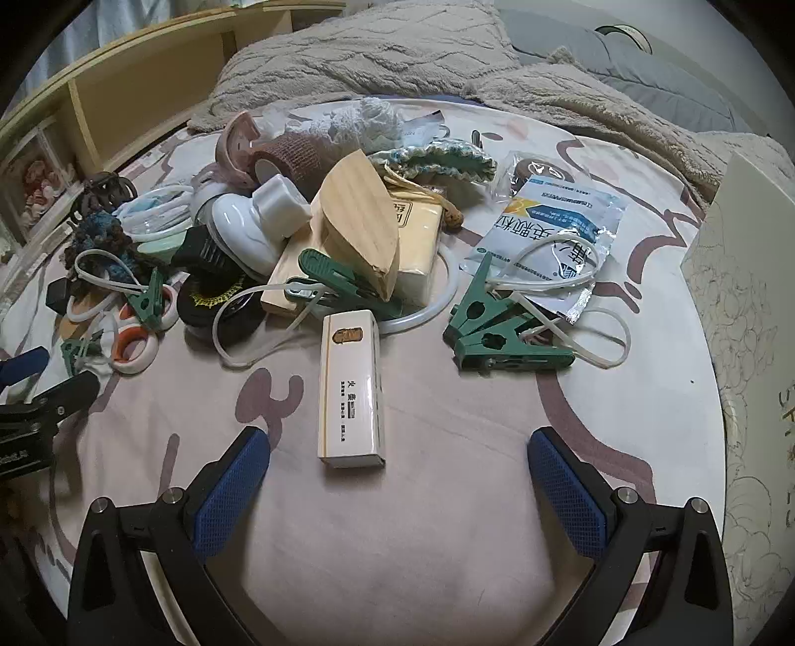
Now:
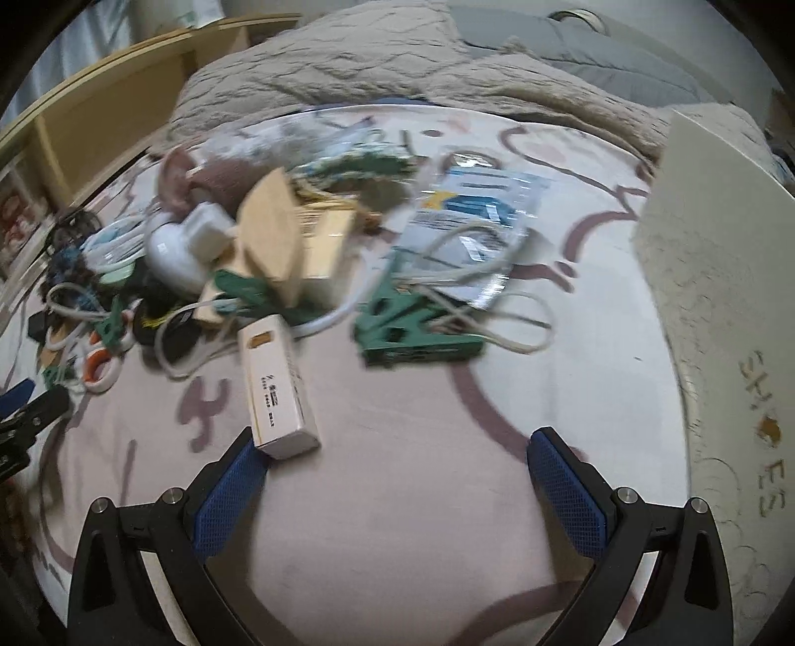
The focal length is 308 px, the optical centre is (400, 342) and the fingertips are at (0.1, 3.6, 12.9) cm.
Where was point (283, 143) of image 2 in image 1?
[362, 125]
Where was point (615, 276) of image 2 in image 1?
[672, 301]
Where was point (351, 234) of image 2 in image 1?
[438, 230]
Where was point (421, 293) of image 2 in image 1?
[514, 301]
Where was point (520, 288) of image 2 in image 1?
[599, 304]
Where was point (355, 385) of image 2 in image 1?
[448, 391]
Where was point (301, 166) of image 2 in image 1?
[383, 152]
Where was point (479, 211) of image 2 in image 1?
[565, 225]
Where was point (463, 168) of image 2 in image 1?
[541, 178]
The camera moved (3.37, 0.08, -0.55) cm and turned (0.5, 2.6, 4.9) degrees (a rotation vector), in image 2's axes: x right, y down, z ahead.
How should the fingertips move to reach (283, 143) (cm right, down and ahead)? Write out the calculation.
Same point in image 1: (362, 125)
Lens distortion: too large to triangulate
Depth by eye ≈ 15.5 cm
Right of the camera ≈ -7.4 cm
Down from the camera ≈ -12.6 cm
From the fingertips = (right, down, depth) - fingertips = (-7.4, -12.6, 15.5) - (0.1, 3.6, 12.9) = (-7.5, -16.2, 2.6) cm
Would the fingertips close on that exact spot? no
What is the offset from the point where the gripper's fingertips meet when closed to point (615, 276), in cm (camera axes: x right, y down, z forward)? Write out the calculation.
Same point in image 1: (672, 301)
Lens distortion: too large to triangulate
Depth by eye ≈ 15.5 cm
Right of the camera ≈ 13.5 cm
Down from the camera ≈ -4.1 cm
From the fingertips = (right, down, depth) - fingertips = (13.5, -4.1, 15.5) - (0.1, 3.6, 12.9) = (13.4, -7.7, 2.6) cm
Would the fingertips close on that exact spot? no
